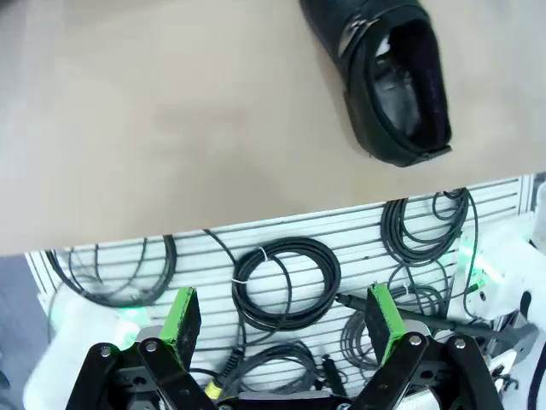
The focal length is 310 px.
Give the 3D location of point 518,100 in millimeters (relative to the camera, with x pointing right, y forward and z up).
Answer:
(327, 298, 141)

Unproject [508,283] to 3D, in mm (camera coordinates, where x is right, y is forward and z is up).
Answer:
(430, 433, -139)

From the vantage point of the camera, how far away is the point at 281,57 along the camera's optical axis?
0.879 ft

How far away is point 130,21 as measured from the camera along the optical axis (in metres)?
0.241

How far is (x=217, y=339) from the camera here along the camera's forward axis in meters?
0.530

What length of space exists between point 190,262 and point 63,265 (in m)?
0.237

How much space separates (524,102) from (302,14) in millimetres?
319

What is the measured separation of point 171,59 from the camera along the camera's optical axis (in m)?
0.258

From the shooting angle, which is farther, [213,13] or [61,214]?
[61,214]

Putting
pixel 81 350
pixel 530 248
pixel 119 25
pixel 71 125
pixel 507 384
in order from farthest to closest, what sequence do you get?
pixel 507 384 → pixel 530 248 → pixel 81 350 → pixel 71 125 → pixel 119 25

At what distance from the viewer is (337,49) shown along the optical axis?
0.225m

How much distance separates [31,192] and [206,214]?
21.4 centimetres

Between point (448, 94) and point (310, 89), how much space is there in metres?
0.161

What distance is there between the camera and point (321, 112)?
28.7 centimetres

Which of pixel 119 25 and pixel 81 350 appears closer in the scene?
pixel 119 25

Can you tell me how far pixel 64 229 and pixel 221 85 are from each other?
0.773 ft

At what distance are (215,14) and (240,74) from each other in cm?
6.5

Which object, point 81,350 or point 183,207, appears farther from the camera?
point 81,350

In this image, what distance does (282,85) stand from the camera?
0.906ft

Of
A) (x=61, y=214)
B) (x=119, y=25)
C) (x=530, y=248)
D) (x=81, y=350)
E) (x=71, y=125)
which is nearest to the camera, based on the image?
(x=119, y=25)

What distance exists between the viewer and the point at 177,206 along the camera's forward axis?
0.302 m

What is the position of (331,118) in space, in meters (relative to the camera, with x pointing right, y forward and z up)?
(0.058, 0.290, 0.086)

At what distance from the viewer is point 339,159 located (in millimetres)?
303
